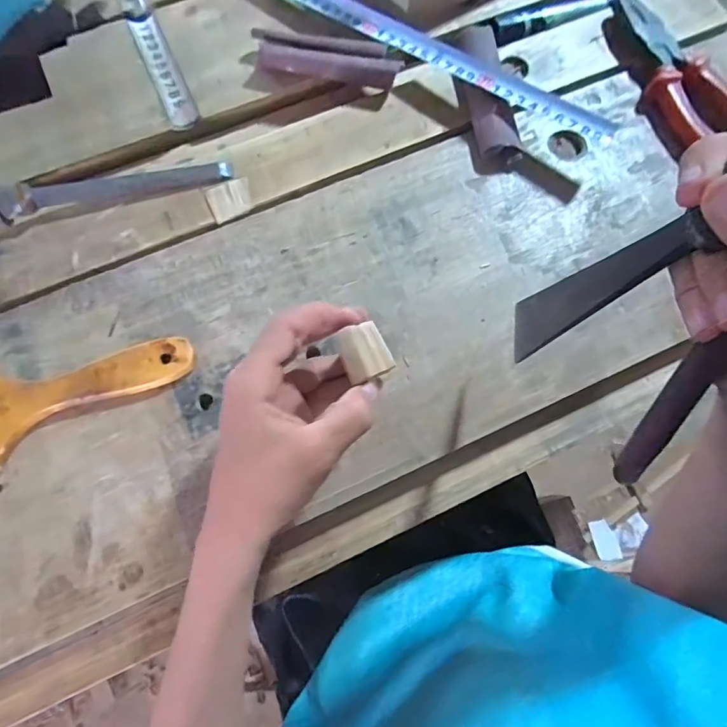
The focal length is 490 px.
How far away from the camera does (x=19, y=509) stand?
28.6cm

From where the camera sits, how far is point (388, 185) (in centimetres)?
34.9

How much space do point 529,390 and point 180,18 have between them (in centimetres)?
38.6

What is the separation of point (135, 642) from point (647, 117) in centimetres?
50.1

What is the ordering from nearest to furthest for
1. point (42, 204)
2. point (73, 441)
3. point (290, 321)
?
point (290, 321), point (73, 441), point (42, 204)

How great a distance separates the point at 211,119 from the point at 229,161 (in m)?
0.043

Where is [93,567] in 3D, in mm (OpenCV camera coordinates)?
(-154, 116, 277)

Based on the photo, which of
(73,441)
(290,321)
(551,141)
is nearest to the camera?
(290,321)

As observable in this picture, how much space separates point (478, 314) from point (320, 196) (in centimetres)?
13.8

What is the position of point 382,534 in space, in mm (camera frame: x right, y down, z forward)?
(12, 106, 304)

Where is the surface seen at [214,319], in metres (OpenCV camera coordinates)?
(-0.097, -0.028, 0.319)

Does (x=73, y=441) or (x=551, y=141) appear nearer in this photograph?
(x=73, y=441)

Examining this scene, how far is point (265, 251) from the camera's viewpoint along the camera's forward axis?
33.3cm

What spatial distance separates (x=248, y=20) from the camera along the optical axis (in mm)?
381

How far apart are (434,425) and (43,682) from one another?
27.2 cm

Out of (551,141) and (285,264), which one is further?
(551,141)

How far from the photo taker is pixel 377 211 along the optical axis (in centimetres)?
34.3

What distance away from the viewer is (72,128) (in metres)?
0.356

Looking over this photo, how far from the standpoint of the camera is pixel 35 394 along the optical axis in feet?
0.958

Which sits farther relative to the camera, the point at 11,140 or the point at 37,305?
the point at 11,140

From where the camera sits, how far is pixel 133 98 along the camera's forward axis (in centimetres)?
36.3

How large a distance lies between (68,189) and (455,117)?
27.9 cm

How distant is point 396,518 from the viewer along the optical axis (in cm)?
30.7
